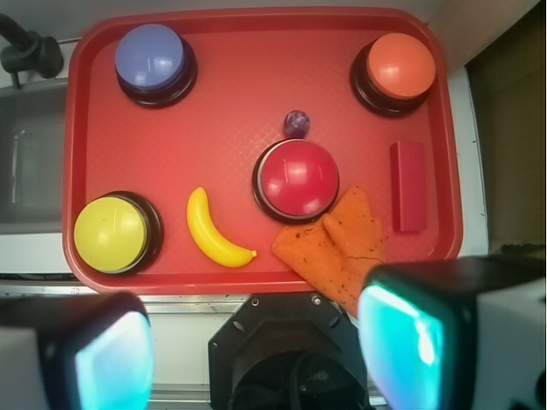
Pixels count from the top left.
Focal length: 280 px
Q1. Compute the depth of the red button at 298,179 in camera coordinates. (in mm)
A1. 263 millimetres

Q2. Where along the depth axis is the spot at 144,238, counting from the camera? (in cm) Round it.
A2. 25 centimetres

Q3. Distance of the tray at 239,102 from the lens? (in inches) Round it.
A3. 12 inches

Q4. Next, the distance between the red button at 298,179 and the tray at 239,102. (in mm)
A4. 109 millimetres

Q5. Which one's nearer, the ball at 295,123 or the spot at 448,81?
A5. The ball at 295,123

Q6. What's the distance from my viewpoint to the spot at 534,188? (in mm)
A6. 251 millimetres

